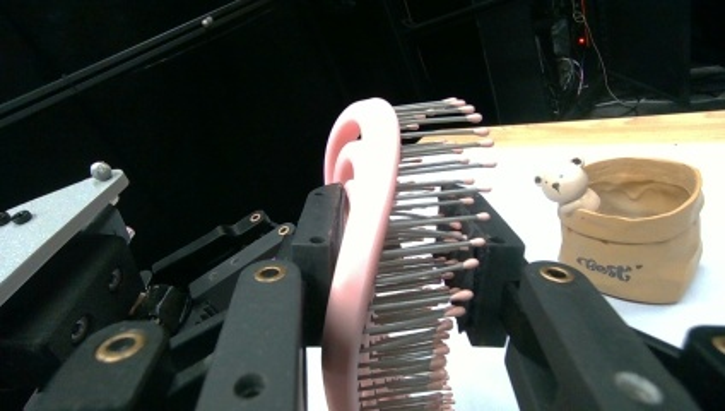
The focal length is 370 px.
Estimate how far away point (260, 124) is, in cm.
127.2
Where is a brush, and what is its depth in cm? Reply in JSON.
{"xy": [394, 303], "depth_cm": 8.7}
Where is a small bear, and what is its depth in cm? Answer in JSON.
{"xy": [563, 184], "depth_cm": 23.3}
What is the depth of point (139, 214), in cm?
105.3
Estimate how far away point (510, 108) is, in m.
1.490
